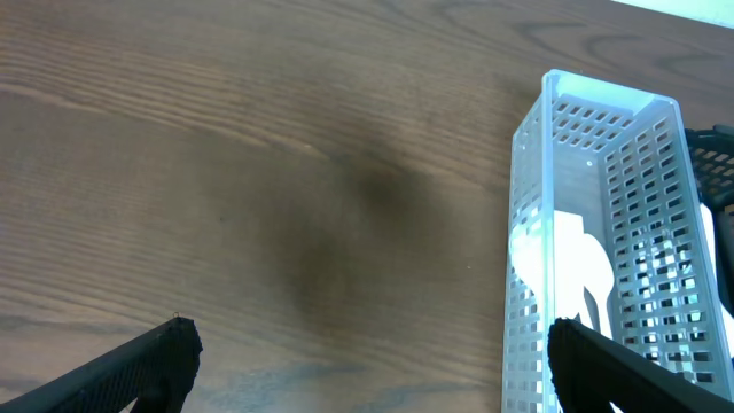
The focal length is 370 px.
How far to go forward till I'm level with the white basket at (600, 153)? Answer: About 31.8 centimetres.
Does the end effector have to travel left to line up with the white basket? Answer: No.
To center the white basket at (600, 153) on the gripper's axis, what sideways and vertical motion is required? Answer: Right: 25.2 centimetres; down: 5.3 centimetres.
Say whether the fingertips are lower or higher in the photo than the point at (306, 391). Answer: Higher.
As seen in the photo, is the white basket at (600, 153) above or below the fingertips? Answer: Above.
